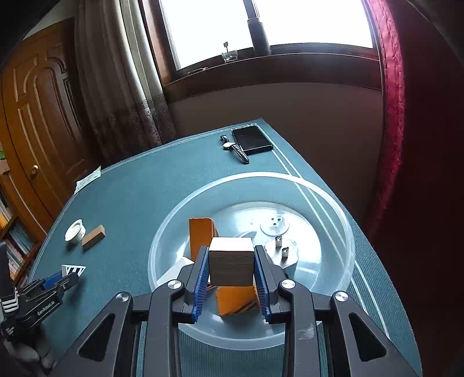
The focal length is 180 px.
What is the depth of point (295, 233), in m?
0.207
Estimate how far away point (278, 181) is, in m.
0.245
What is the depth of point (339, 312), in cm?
5.4
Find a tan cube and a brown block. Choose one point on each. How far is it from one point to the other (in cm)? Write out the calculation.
Tan cube: at (231, 255), depth ≈ 10.9 cm
Brown block: at (90, 238), depth ≈ 26.0 cm
Difference across the image ≈ 27.5 cm
Depth difference = 26.0 − 10.9 = 15.1 cm
Straight-line distance = √(difference across the image² + depth difference²) = √(27.5² + 15.1²) = 31.4 cm
